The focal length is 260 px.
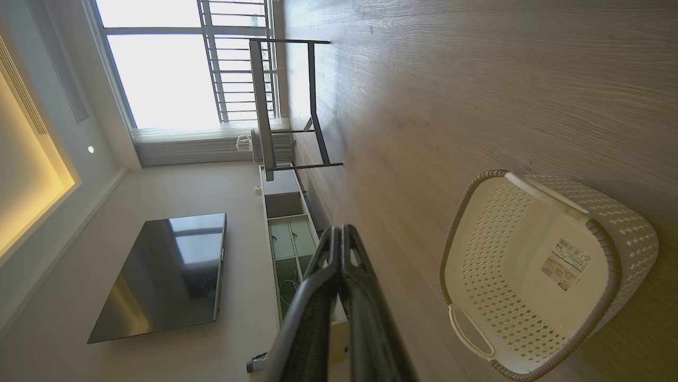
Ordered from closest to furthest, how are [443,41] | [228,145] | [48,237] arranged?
[443,41], [48,237], [228,145]

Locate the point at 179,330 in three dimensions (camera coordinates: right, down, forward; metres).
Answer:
(-0.991, 0.872, 1.616)

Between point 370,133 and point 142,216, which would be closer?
point 370,133

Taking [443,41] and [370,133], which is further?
[370,133]

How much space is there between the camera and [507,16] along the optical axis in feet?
1.624

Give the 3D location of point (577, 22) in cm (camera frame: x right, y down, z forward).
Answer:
(36.5, -25.8, 38.3)

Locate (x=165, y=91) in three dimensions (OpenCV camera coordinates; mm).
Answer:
(-2249, -1291, 3376)

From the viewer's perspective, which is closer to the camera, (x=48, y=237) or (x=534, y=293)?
(x=534, y=293)

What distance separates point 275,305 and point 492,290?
1.599 metres

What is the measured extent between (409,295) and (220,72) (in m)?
3.654

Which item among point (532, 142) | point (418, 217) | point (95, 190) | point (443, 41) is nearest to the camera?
point (532, 142)

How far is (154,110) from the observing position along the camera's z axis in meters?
3.429

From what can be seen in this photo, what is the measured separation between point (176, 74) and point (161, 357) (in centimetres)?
325.0

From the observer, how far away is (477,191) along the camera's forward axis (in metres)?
0.421

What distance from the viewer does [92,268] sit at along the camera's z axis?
1978 millimetres

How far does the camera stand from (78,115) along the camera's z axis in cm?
270.5

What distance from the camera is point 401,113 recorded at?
35.94 inches

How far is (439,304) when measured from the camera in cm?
80.6

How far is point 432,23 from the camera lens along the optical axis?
70.8cm

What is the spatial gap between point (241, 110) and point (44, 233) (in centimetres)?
248.6

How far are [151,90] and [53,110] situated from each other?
3.707 ft

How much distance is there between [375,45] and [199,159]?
10.692 feet

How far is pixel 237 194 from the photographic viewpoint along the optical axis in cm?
296.5
